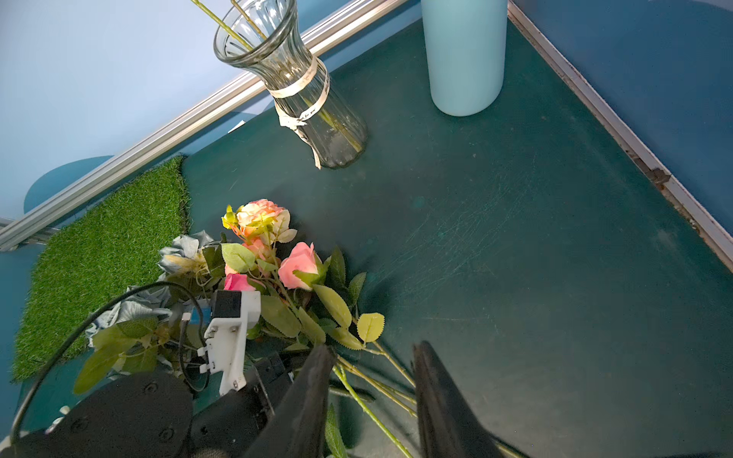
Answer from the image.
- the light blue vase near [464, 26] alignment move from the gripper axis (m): right by 0.095 and up by 0.135
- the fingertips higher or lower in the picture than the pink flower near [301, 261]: lower
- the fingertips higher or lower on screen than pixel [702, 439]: higher
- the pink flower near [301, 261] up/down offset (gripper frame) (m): down by 0.120
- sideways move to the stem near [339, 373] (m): left by 0.039
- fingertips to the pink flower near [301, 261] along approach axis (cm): 22.8
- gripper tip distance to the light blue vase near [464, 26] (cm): 30.8
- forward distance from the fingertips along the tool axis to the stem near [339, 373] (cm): 14.5
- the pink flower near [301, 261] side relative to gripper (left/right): left
